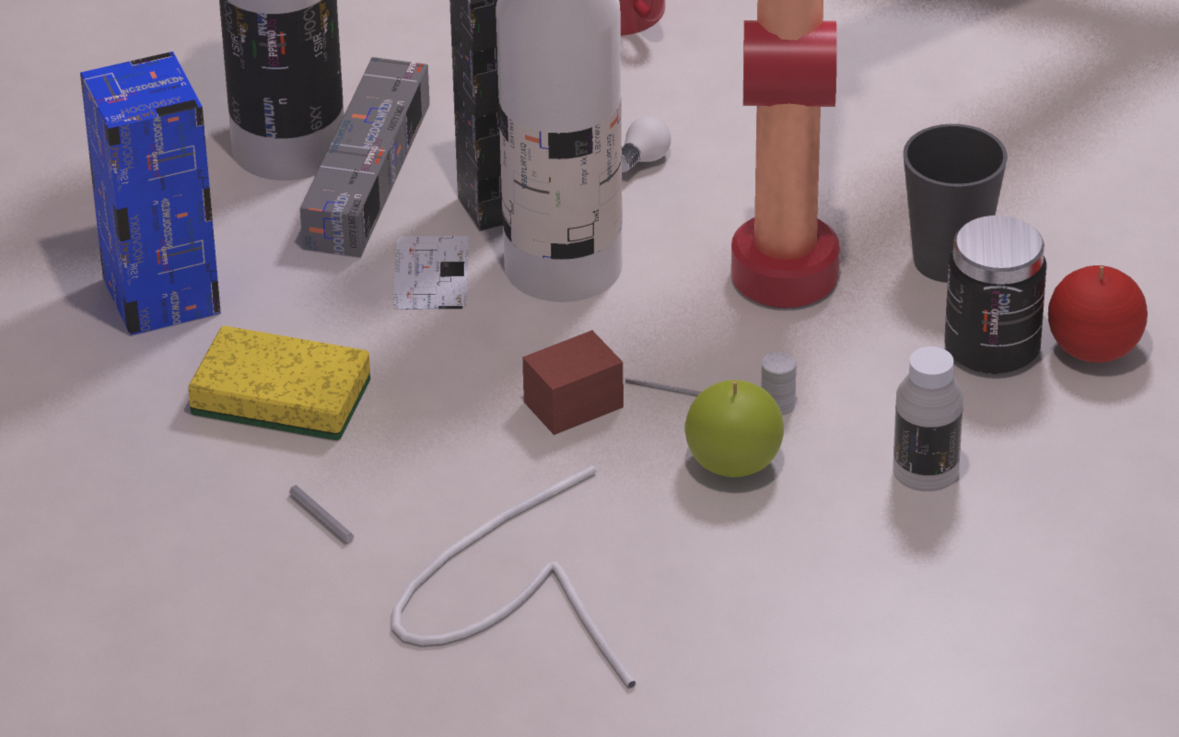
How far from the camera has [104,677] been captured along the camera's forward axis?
277.1 centimetres

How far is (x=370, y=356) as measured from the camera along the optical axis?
9.921ft

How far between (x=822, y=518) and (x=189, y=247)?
50.7cm

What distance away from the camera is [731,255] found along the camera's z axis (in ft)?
10.07

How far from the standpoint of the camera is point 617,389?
2963mm

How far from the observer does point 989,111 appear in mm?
3244

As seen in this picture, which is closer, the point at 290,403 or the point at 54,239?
the point at 290,403

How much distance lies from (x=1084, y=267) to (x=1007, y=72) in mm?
330

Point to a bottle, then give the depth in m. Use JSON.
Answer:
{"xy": [928, 422], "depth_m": 2.863}

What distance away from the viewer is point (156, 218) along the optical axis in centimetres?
298.8

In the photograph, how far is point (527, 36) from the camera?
2925 mm

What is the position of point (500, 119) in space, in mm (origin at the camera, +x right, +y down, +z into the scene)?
(-64, -180, 3005)

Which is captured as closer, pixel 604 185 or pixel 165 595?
pixel 165 595

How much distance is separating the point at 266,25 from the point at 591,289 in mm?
312

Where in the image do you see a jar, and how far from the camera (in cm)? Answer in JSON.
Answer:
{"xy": [996, 295], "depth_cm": 294.7}

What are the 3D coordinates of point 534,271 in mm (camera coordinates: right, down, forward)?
(-40, -71, 3058)

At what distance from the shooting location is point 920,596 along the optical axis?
282.2 cm

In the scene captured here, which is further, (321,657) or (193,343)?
(193,343)

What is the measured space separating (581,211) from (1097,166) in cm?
43.1
